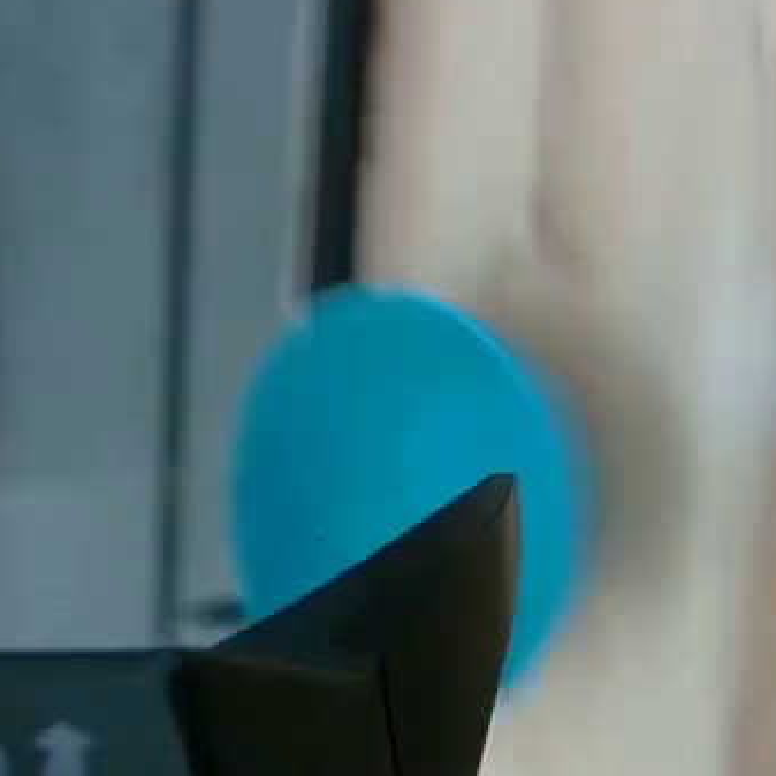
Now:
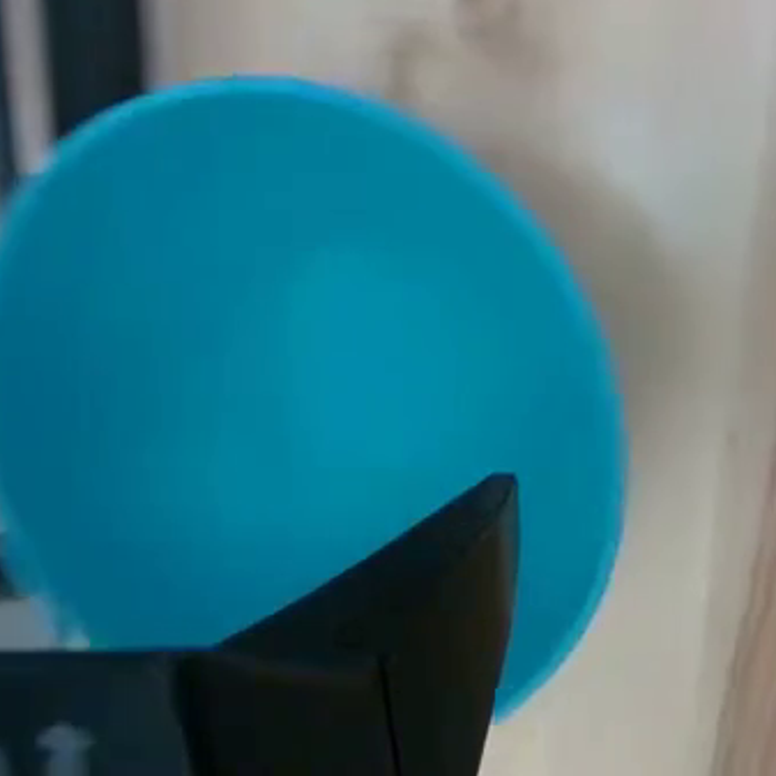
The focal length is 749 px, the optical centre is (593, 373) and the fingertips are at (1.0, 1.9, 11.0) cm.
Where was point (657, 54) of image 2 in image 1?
[658, 259]
